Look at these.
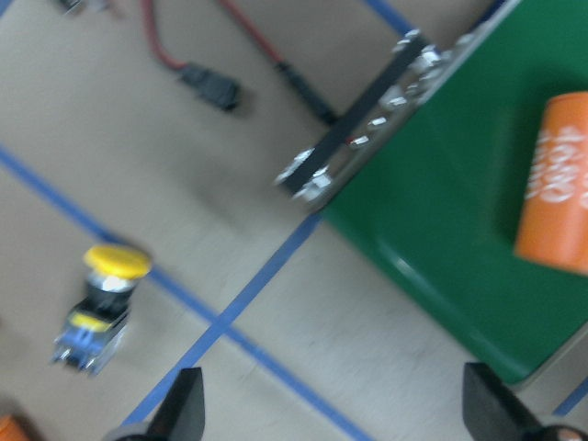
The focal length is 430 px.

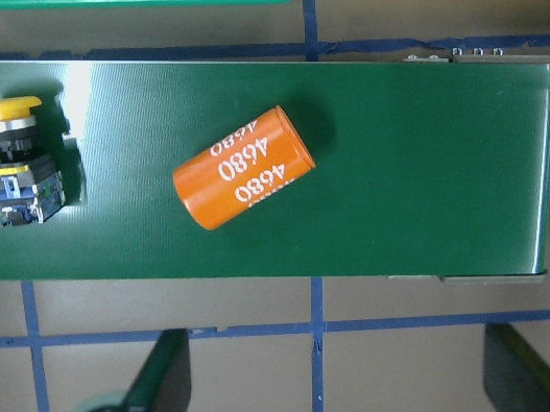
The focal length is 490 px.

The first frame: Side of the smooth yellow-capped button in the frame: left.
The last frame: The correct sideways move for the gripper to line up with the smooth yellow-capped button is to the left.
